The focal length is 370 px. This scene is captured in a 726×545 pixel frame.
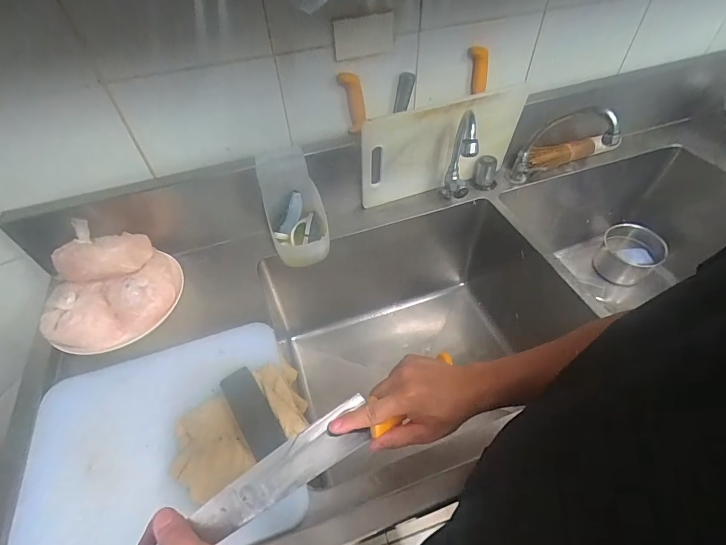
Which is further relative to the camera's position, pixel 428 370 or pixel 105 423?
pixel 105 423

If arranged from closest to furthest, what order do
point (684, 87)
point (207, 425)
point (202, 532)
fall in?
1. point (202, 532)
2. point (207, 425)
3. point (684, 87)

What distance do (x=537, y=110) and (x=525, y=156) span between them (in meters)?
0.109

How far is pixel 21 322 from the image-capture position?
0.848 m

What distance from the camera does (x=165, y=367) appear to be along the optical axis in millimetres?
653

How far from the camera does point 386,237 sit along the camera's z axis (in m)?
0.985

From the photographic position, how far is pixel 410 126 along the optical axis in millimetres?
774

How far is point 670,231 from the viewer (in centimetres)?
109.5

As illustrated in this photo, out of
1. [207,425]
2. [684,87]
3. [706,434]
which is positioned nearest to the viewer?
[706,434]

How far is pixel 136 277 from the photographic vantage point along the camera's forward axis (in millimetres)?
711

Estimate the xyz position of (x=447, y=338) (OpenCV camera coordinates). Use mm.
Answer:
(265, 206, 1157)

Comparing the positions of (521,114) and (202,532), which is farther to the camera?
(521,114)

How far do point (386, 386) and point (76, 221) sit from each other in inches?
26.58

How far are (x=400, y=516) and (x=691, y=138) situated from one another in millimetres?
1323

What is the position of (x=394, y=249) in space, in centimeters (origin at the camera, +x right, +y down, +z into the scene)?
(9.1, -6.6, 105.0)

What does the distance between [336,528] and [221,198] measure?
65.0cm

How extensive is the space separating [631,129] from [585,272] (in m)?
0.477

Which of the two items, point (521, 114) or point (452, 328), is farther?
point (452, 328)

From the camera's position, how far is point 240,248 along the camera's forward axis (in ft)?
2.858

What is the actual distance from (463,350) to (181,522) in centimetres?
96.1

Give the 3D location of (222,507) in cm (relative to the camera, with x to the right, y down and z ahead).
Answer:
(-12.2, 20.3, 31.9)

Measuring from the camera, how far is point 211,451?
543mm

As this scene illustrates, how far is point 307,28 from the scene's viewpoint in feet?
2.004
